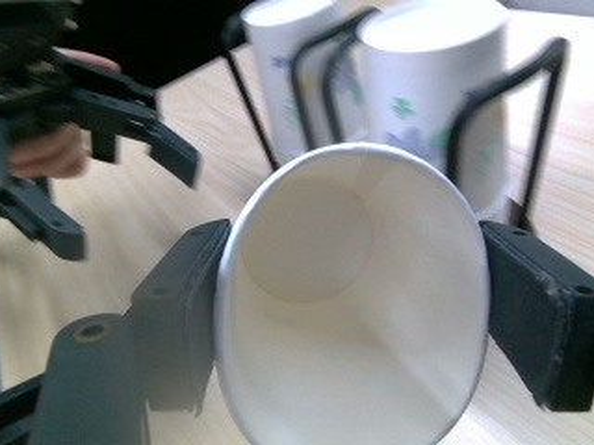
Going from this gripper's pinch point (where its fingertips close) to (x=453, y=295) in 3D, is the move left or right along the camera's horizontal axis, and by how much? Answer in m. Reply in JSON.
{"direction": "right", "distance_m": 0.023}

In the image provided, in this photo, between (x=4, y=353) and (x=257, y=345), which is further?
(x=4, y=353)

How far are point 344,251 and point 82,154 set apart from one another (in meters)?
0.22

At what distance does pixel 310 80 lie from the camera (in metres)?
0.23

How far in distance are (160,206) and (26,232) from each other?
172 mm

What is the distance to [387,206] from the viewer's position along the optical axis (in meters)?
0.11

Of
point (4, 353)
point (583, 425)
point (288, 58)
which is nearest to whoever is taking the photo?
point (583, 425)

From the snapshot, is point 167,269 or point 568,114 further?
point 568,114

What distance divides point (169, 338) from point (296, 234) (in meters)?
0.07

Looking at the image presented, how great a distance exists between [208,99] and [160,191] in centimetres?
16.6

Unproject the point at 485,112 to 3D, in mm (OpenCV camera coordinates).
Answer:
(73, -43, 151)

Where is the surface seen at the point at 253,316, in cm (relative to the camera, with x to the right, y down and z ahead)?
(-1.2, 2.6, 11.1)

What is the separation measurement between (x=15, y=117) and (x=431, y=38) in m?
0.21

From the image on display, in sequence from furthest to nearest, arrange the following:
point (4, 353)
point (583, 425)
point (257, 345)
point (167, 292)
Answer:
1. point (4, 353)
2. point (583, 425)
3. point (257, 345)
4. point (167, 292)

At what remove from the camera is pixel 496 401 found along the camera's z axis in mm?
180

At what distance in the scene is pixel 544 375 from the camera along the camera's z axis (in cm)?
7.1

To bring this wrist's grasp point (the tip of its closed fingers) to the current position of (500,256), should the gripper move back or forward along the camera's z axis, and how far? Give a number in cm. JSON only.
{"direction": "back", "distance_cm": 2.7}

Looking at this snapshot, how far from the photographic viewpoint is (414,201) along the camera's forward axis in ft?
0.32

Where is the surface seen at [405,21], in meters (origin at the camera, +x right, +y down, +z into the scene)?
(0.043, -0.080, 0.156)

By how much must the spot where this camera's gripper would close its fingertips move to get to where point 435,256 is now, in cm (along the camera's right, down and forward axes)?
(2.0, 0.2, -1.1)

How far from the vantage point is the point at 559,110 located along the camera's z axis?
12.10 inches

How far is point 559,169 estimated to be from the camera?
0.27m

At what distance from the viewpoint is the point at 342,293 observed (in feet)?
0.45

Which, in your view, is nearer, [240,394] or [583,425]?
[240,394]

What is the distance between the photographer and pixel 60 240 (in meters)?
0.18

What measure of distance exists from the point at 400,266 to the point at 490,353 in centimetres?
11.3

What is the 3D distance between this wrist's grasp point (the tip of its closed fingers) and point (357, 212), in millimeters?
19
